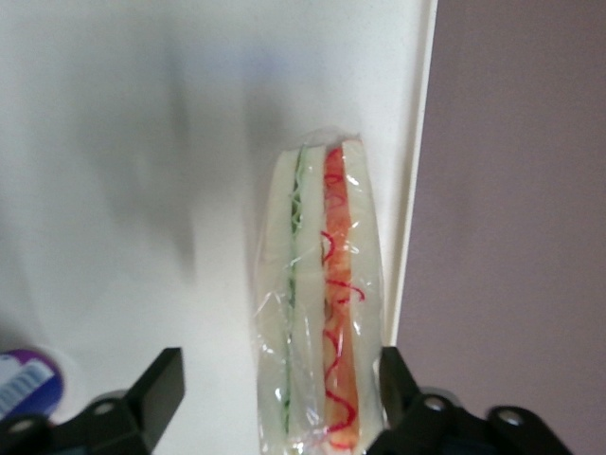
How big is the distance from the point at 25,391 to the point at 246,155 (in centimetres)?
18.9

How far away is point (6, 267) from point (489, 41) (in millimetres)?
304

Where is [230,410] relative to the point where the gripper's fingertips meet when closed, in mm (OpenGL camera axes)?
(-41, -69, -87)

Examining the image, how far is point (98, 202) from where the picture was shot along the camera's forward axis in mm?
209

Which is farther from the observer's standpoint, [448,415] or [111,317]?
[111,317]

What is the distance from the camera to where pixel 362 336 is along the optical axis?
0.149 meters

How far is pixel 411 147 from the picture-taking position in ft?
0.664

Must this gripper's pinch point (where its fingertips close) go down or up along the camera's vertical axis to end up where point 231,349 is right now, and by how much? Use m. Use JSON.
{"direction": "down", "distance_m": 0.024}

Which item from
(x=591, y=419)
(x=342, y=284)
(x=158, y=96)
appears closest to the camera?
(x=342, y=284)

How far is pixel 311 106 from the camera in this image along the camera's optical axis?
19.7 centimetres

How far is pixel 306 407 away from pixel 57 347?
18.4cm

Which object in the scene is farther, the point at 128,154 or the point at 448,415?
the point at 128,154

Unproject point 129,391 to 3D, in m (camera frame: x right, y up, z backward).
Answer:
(-0.054, -0.049, -0.109)

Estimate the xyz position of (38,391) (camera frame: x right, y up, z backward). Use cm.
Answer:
(-16.3, -9.9, -21.9)

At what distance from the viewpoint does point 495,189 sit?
0.208 metres

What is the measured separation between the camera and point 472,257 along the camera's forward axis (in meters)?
0.218

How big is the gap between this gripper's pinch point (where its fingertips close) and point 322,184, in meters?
0.078

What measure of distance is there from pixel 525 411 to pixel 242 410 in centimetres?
19.5

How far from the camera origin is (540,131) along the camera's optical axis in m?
0.201

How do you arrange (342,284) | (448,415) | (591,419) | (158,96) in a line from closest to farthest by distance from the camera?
1. (448,415)
2. (342,284)
3. (158,96)
4. (591,419)

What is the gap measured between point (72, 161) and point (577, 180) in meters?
0.287

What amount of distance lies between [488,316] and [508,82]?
0.451ft

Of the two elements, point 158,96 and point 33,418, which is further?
point 158,96

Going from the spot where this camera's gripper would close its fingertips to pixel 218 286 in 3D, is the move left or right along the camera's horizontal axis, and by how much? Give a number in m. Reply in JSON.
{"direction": "left", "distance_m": 0.044}

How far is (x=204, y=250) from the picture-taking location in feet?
0.708

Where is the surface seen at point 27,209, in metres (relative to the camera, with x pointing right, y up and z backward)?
(-0.162, 0.010, -0.210)

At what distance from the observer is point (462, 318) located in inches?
8.96
